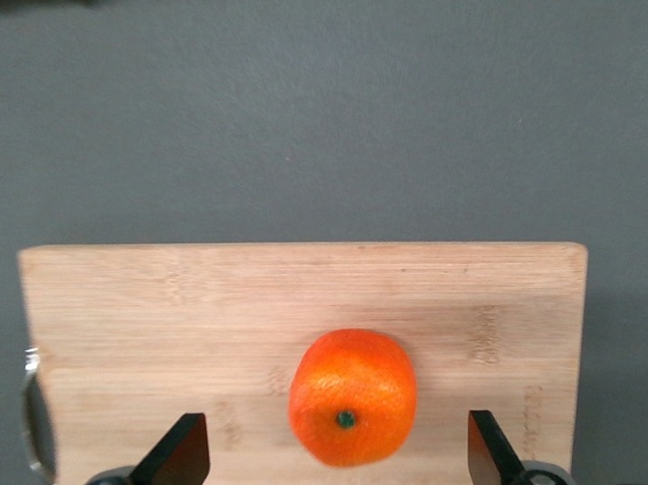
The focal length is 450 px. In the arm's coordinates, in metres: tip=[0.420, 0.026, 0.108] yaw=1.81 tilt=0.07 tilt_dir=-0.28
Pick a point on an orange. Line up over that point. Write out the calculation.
Orange: at (352, 396)
Spot straight below the gripper: (349, 387)
Gap right in the picture ≈ 0.001 m
Gap up in the picture ≈ -0.004 m
Picture right, in the arm's axes = (cos(yaw), sin(yaw)) = (cos(1.81), sin(1.81)) = (-0.237, 0.972)
Picture up, in the arm's axes = (-sin(yaw), cos(yaw)) = (-0.972, -0.237)
Move = gap right · picture right + gap up · picture up = 0.001 · (-0.237, 0.972) + (-0.004) · (-0.972, -0.237) = (0.004, 0.002) m
Target = tip + move = (0.420, 0.026) + (0.004, 0.002) = (0.424, 0.028) m
Length of the move = √(0.004² + 0.002²) = 0.004 m
Lined up before moving (within 0.02 m)? 0.004 < 0.02, so yes
